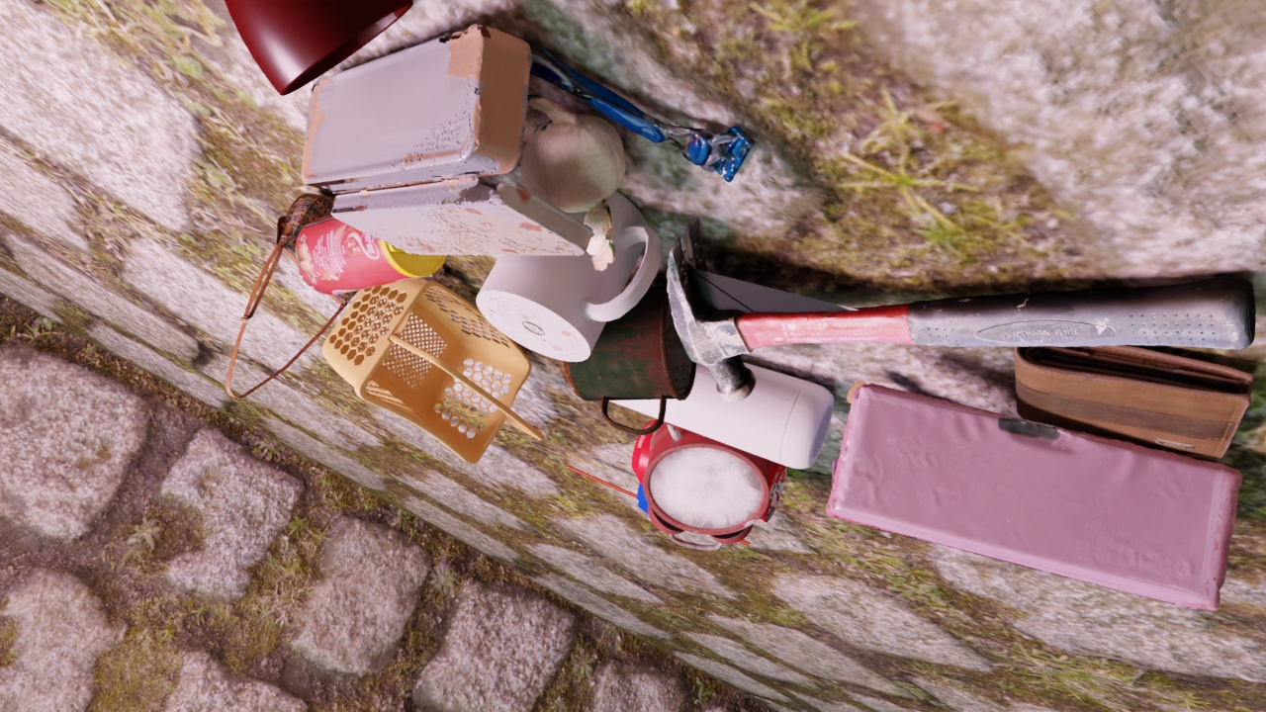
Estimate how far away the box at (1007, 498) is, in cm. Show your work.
Edges: (840, 450), (1230, 542)
Physical size parallel to the image plane ~ 26.7 cm
Size in the image = sqrt((1230 - 840)**2 + (542 - 450)**2) = 401 px
Focal length ~ 910 px
Distance = focal length * physical size / size in the image = 910 * 26.7 / 401 = 60.6 cm
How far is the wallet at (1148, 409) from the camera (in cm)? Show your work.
Edges: (1014, 367), (1244, 415)
Physical size parallel to the image plane ~ 13.8 cm
Size in the image = sqrt((1244 - 1014)**2 + (415 - 367)**2) = 235 px
Distance = focal length * physical size / size in the image = 910 * 13.8 / 235 = 53.4 cm
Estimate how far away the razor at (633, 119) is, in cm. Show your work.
Edges: (531, 50), (744, 160)
Physical size parallel to the image plane ~ 13.2 cm
Size in the image = sqrt((744 - 531)**2 + (160 - 50)**2) = 240 px
Distance = focal length * physical size / size in the image = 910 * 13.2 / 240 = 50.0 cm
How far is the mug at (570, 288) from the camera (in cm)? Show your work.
Edges: (632, 203), (509, 338)
Physical size parallel to the image plane ~ 12.1 cm
Size in the image = sqrt((632 - 509)**2 + (338 - 203)**2) = 183 px
Distance = focal length * physical size / size in the image = 910 * 12.1 / 183 = 60.2 cm
